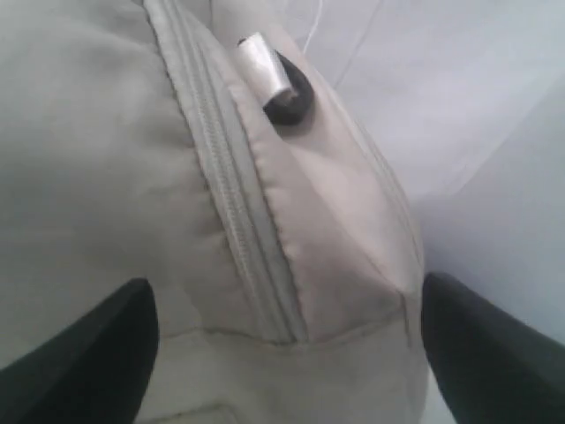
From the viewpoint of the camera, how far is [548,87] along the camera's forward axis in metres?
0.330

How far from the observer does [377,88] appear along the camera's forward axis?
0.443 meters

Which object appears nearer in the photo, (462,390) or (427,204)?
(462,390)

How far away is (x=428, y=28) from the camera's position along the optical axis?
38.3 centimetres

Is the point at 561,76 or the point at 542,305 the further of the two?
the point at 542,305

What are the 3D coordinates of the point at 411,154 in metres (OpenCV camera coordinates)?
(0.132, -0.040, 0.442)

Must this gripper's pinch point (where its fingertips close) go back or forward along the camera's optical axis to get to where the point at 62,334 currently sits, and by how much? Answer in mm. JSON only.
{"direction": "back", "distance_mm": 30}

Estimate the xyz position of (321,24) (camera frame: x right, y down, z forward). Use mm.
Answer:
(43, -179, 461)

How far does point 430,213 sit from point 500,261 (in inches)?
3.11

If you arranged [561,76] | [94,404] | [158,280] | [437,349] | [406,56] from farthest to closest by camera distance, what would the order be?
[406,56] → [561,76] → [158,280] → [437,349] → [94,404]

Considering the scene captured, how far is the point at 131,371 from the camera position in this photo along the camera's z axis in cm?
10.3

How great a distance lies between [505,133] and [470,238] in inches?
4.56

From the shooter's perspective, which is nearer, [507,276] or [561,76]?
[561,76]

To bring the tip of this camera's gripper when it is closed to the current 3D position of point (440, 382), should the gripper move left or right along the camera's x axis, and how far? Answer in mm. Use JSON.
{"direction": "right", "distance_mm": 39}

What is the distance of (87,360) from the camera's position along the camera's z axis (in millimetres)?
83

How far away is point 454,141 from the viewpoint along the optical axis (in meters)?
0.404

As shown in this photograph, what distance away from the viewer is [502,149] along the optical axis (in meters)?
0.375

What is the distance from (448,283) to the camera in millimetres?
108

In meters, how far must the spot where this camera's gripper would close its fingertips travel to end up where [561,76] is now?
0.311

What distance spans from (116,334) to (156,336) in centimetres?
2.7

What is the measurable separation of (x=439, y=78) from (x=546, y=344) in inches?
13.80

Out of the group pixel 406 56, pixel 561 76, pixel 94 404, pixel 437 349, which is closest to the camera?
pixel 94 404

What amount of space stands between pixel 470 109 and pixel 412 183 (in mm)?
100

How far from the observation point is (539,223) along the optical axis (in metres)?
0.381

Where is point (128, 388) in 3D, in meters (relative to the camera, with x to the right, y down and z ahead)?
(-0.035, 0.045, 0.101)

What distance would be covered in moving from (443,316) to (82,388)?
3.15 inches

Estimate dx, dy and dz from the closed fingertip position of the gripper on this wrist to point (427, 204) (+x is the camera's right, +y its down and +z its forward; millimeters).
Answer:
(150, -23, 331)
